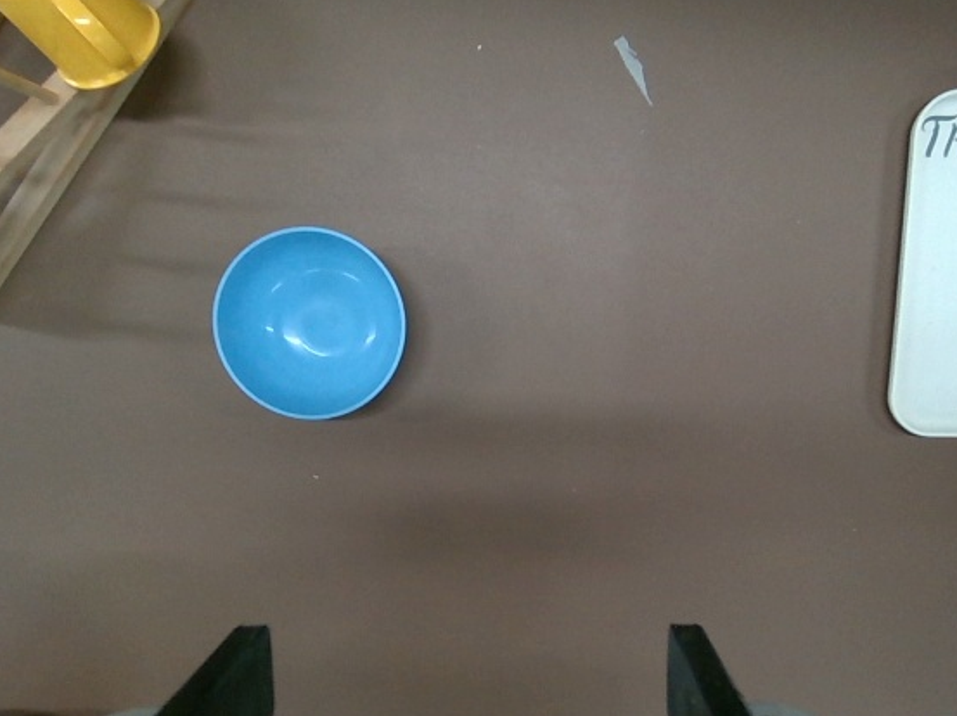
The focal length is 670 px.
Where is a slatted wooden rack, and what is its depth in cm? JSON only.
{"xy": [42, 127], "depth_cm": 44.2}
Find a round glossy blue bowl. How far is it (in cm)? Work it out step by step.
Position in the image: (307, 305)
Edges: (240, 254), (378, 392)
Apparent size = √((378 - 240)² + (392 - 254)²) = 195 px
Actual size ≈ 13.5 cm
Distance from the camera = focal length × actual size / apparent size = 670 × 13.5 / 195 = 46.4 cm
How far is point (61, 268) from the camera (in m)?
0.511
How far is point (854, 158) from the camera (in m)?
0.510
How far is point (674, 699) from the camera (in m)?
0.145
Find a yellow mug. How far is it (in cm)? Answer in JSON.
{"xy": [77, 11], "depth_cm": 38.7}
